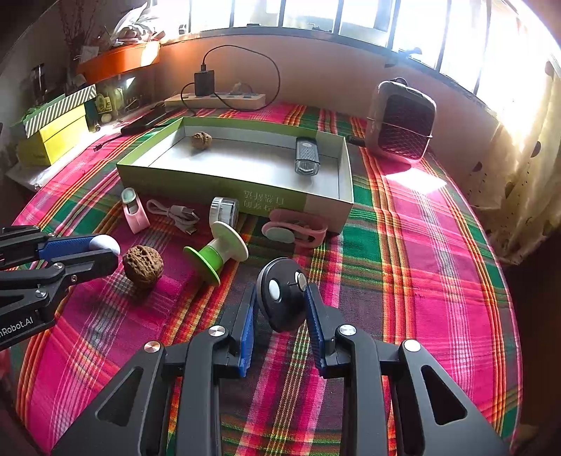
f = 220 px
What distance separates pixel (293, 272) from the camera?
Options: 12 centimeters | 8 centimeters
12 centimeters
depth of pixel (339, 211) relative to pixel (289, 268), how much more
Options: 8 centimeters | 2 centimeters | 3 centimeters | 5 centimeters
5 centimeters
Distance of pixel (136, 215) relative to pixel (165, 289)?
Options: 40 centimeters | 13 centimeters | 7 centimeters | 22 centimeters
7 centimeters
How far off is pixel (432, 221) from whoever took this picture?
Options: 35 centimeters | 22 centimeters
22 centimeters
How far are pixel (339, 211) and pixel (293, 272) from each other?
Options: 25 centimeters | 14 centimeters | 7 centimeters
7 centimeters
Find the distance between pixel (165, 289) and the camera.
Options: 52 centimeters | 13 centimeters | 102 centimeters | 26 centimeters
13 centimeters
